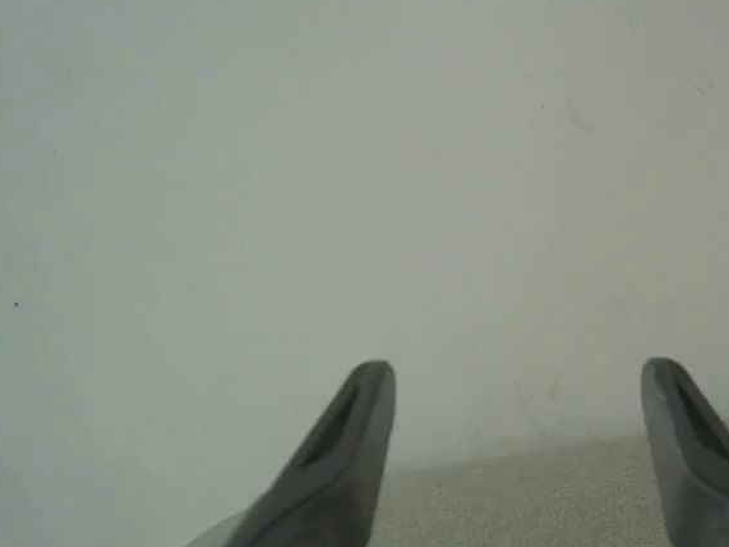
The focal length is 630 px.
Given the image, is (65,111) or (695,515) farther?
(65,111)

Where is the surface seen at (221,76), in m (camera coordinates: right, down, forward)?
(-0.104, -0.149, 0.522)

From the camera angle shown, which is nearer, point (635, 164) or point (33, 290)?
point (635, 164)

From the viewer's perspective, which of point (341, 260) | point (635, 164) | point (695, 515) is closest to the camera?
point (695, 515)

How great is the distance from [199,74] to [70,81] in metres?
0.12

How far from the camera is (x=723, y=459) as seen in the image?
0.07 m

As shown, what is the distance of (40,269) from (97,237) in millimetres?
76

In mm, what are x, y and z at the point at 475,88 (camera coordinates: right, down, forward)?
(79, -134, 453)

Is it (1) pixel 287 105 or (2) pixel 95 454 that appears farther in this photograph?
(2) pixel 95 454

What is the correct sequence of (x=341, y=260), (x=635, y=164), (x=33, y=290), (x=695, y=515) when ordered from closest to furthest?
(x=695, y=515) → (x=635, y=164) → (x=341, y=260) → (x=33, y=290)

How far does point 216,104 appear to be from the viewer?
0.53 m

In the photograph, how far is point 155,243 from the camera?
602mm

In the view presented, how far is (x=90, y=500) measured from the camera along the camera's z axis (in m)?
0.75

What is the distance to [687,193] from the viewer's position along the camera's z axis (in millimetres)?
420

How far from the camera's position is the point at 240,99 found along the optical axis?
0.52 metres

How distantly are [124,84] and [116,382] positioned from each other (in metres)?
0.28

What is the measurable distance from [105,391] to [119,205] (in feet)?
0.64

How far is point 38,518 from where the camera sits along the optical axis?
78.9 centimetres

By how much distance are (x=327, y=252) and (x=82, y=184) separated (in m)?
0.22

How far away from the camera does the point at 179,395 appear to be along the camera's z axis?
65.3 cm

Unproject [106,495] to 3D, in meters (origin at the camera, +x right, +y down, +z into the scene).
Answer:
(-0.261, 0.232, 0.737)

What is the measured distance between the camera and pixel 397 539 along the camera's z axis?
0.42 metres

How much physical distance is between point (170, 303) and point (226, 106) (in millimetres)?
190
